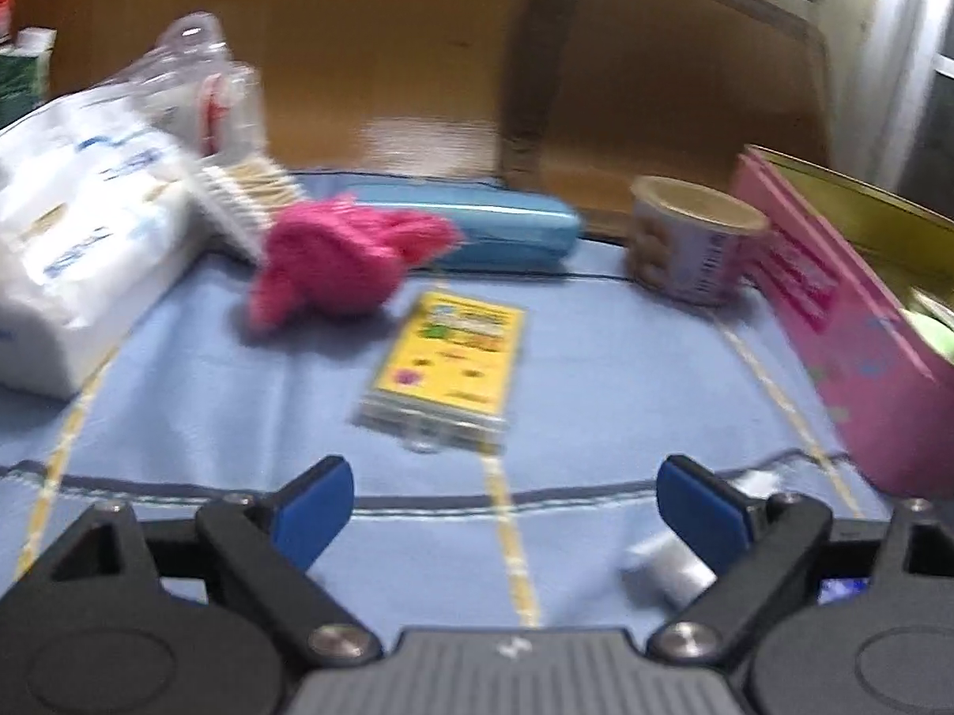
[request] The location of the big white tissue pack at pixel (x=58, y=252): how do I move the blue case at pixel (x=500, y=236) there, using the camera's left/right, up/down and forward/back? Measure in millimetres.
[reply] 169 mm left, then 21 mm down, then 144 mm back
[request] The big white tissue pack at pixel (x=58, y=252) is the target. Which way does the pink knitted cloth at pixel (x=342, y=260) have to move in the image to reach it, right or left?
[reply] left
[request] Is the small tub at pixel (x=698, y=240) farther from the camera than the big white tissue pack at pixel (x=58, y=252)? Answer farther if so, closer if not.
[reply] farther
